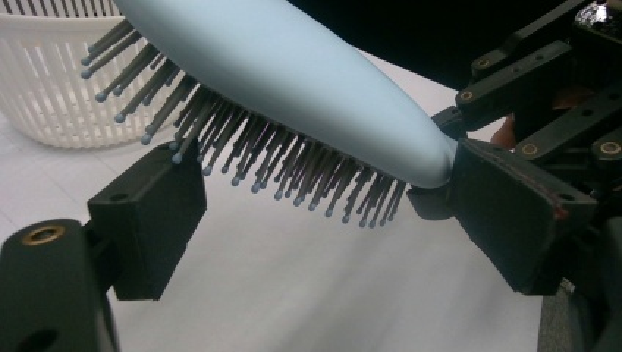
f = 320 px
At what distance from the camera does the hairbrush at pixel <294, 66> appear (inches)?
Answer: about 3 inches
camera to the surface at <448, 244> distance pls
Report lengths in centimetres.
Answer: about 24 centimetres
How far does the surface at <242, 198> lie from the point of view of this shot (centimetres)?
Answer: about 23 centimetres
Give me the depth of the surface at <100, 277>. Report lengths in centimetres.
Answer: about 7 centimetres
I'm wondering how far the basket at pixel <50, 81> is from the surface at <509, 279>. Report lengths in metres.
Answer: about 0.25 metres
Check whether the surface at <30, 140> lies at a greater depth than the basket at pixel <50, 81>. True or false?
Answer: true
